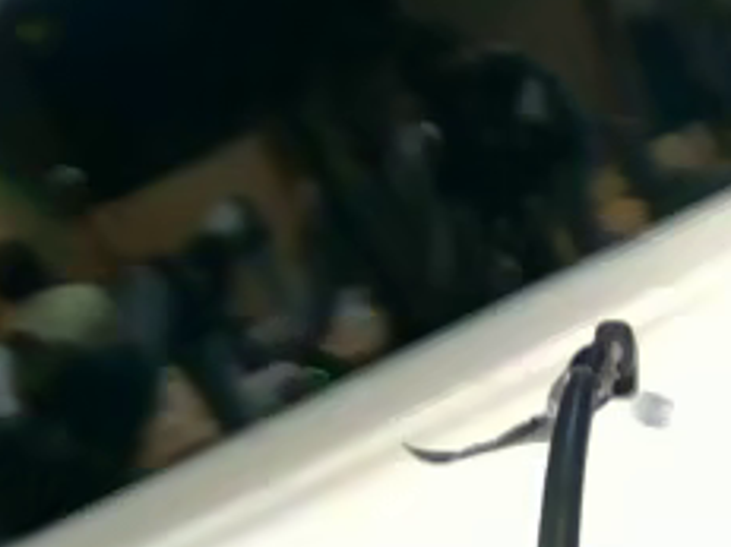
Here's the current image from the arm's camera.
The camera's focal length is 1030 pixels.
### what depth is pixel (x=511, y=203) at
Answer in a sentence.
The camera is 8.7 feet from pixel (x=511, y=203).

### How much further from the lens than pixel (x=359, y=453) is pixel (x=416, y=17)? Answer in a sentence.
Pixel (x=416, y=17) is 7.0 feet farther back.

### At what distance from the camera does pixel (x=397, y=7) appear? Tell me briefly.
Approximately 8.6 feet.

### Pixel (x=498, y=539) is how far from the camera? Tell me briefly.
Roughly 1.5 feet from the viewpoint.

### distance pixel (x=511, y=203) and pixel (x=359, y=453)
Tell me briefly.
Best guess: 7.3 feet.

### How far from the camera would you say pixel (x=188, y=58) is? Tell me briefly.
9.0 feet, roughly.

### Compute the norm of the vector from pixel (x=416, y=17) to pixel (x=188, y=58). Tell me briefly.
approx 1.9 feet

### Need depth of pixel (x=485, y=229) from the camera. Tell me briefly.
About 8.8 feet from the camera.

